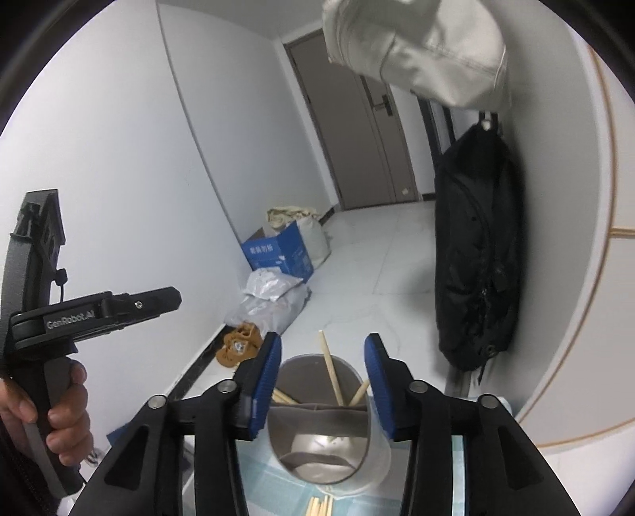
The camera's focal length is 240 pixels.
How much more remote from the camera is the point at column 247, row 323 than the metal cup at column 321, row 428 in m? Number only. 0.959
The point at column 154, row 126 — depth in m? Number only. 0.837
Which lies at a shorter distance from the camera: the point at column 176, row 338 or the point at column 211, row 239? point at column 176, row 338
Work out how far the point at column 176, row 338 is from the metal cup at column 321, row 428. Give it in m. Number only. 1.076
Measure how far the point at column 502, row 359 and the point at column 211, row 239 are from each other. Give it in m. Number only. 1.355
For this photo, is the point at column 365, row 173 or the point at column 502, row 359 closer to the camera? point at column 502, row 359
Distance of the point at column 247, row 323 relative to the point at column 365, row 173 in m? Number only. 1.871
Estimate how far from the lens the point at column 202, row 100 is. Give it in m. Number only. 1.075
